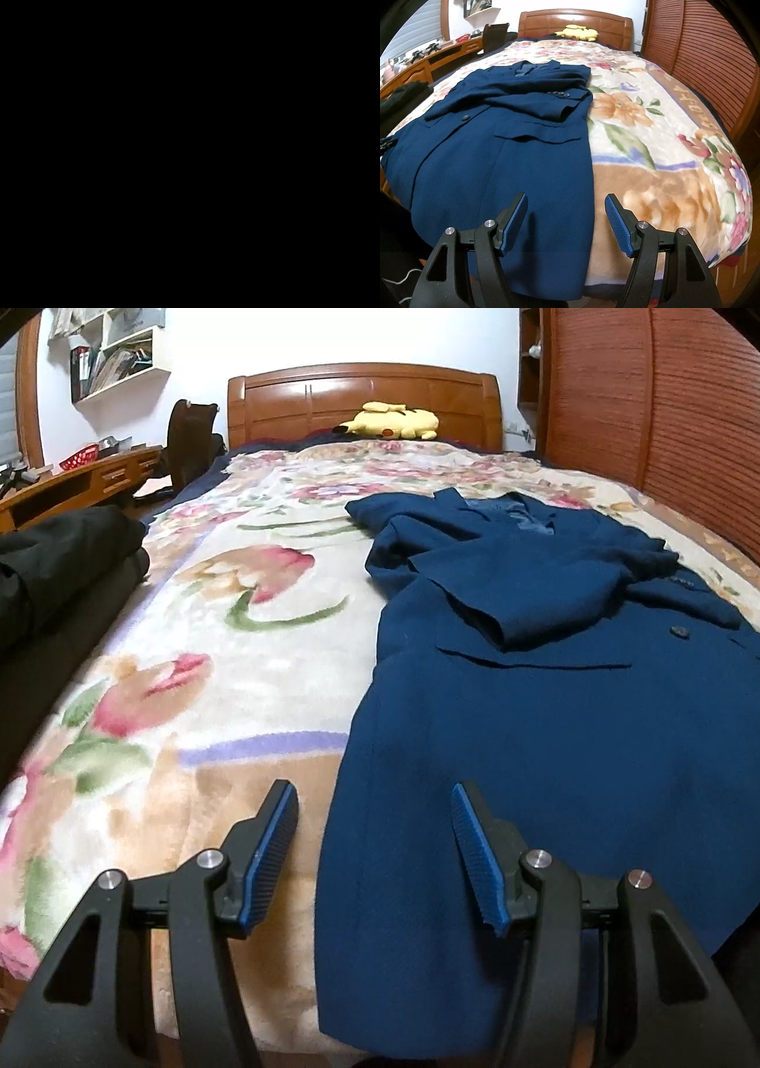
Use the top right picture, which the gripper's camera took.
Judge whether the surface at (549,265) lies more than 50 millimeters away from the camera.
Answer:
yes
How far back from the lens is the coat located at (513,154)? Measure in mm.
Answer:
175 millimeters
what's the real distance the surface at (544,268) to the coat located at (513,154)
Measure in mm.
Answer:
134 millimeters
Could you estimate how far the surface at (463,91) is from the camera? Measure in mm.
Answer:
296 millimeters
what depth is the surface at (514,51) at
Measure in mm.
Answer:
920 millimeters
